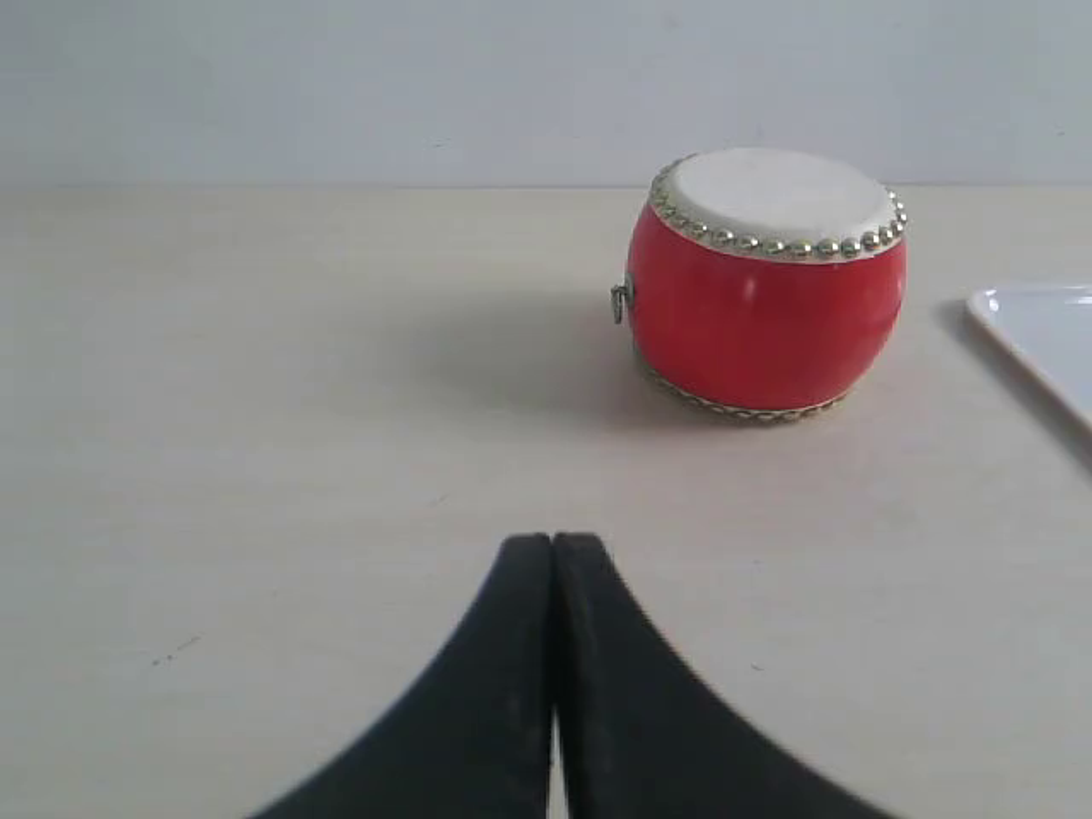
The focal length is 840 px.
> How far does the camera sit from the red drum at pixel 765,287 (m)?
Roughly 0.376 meters.
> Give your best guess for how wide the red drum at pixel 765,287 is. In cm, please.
Roughly 13.4 centimeters.
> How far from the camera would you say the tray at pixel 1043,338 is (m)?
Roughly 0.498 meters.
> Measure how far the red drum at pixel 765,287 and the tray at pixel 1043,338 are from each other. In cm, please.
Roughly 23.0 centimeters.
